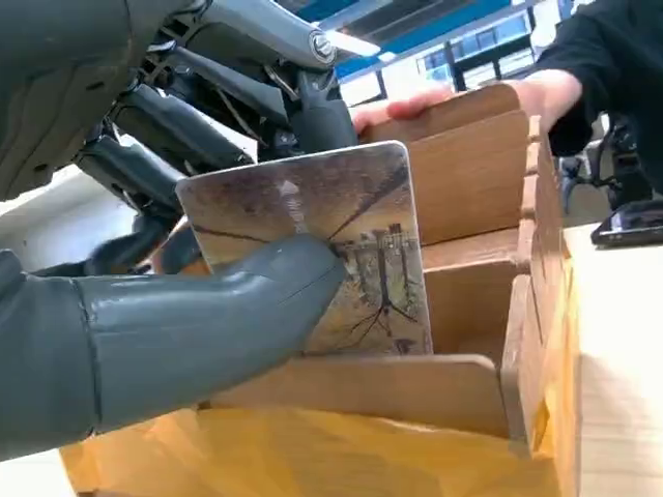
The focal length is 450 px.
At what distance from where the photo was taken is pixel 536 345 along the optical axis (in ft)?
0.35

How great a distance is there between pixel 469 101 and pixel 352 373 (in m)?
0.15

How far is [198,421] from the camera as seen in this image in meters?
0.14

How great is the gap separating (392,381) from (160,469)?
0.10 meters

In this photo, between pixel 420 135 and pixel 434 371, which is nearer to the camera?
pixel 434 371

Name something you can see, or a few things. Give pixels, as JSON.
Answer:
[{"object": "picture card", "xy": [361, 207]}, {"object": "box", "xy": [463, 187]}]

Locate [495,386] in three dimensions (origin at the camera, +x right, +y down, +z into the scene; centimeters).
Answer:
(3.3, 2.8, 9.3)

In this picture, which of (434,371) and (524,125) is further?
(524,125)

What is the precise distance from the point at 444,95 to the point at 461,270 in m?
0.12

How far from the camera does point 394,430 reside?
0.349ft

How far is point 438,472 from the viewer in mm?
105

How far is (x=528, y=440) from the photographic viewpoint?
0.09 metres

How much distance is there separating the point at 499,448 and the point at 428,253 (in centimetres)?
12.6

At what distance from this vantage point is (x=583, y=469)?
161 millimetres

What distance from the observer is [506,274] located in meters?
0.12

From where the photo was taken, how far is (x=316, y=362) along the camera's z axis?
0.366 feet

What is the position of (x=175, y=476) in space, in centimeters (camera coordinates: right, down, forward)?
(-5.4, 7.9, 15.1)
